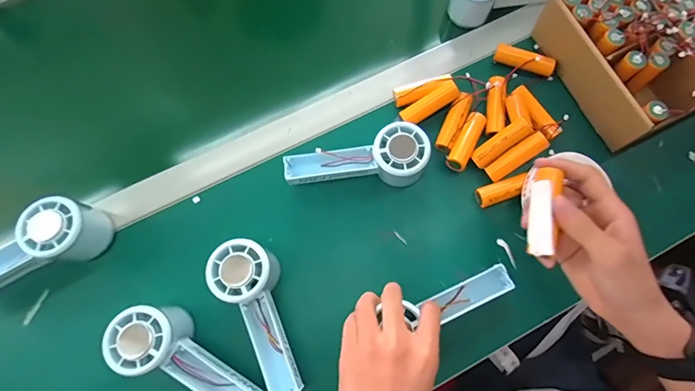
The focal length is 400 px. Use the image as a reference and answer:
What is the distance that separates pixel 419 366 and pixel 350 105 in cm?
28.8

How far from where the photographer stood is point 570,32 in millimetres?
409

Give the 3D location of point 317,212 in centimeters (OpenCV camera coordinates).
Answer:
(-3.1, 1.8, 45.8)

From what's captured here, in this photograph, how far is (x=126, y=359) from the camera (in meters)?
0.378

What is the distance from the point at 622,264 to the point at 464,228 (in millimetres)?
180

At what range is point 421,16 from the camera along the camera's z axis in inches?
34.73

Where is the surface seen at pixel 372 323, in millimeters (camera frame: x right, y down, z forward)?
(23, 106, 337)

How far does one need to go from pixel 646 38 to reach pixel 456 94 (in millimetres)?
208

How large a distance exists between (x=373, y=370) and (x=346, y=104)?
0.940 ft

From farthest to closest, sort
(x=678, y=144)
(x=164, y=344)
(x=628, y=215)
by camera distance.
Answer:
(x=678, y=144)
(x=164, y=344)
(x=628, y=215)

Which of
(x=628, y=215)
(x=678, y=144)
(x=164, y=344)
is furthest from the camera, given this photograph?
(x=678, y=144)

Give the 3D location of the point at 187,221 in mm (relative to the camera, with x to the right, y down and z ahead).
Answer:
(-174, 27, 463)

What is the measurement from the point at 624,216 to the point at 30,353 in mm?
562

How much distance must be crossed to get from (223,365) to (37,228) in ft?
0.712

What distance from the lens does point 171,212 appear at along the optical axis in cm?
46.6

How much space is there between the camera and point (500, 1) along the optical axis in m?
0.465

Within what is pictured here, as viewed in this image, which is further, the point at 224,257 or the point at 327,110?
the point at 327,110

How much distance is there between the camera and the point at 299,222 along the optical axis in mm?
456

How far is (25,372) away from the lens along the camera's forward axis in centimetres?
43.3

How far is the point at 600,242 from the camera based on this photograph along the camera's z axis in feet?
0.926

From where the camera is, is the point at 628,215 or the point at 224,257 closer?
the point at 628,215

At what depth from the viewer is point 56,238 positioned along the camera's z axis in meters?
0.405

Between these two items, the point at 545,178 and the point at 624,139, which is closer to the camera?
the point at 545,178
